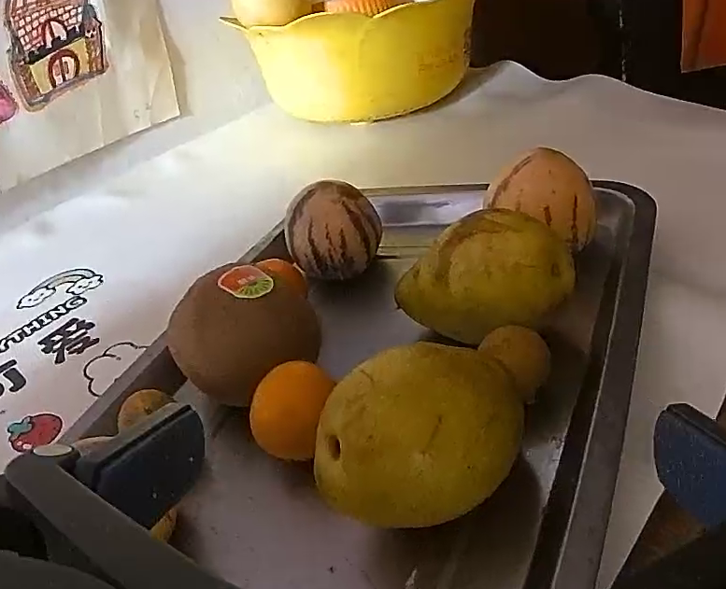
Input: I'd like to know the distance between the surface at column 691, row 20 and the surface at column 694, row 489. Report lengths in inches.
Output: 32.1 in
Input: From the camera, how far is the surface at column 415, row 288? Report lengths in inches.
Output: 10.6 in
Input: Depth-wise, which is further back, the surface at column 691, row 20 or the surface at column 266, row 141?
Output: the surface at column 691, row 20
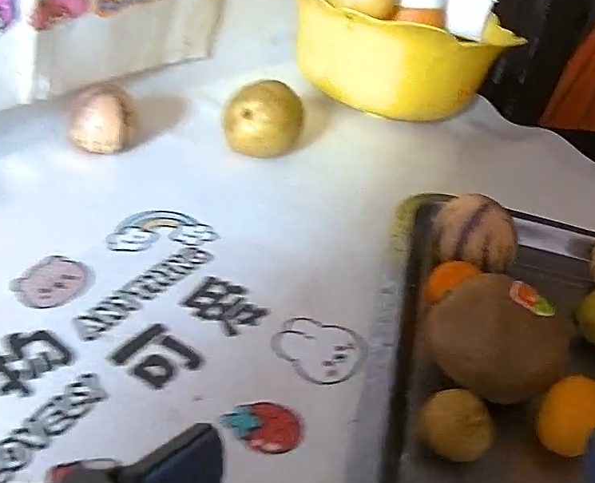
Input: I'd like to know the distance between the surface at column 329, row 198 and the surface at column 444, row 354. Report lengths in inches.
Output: 6.4 in
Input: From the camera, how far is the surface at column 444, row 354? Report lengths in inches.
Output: 9.5 in
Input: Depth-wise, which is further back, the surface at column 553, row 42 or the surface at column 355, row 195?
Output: the surface at column 553, row 42
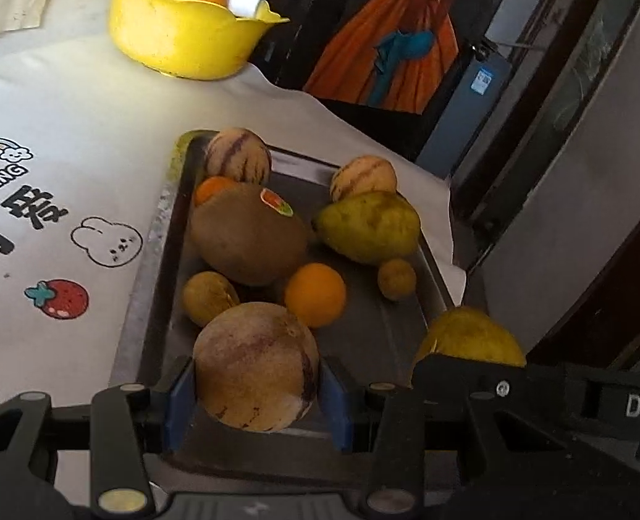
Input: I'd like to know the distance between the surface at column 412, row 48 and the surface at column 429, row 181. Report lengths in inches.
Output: 26.2 in
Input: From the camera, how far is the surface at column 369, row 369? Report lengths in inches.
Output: 9.9 in
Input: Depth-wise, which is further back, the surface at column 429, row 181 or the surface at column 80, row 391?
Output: the surface at column 429, row 181
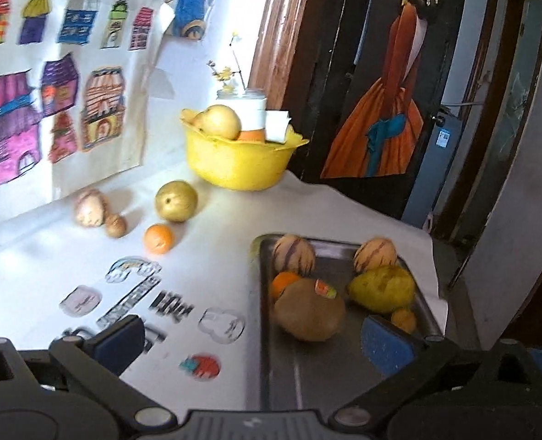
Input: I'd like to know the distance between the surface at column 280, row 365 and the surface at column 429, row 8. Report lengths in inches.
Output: 48.9 in
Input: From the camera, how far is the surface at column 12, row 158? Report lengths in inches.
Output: 10.5 in
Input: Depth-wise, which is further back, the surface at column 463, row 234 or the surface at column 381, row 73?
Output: the surface at column 463, row 234
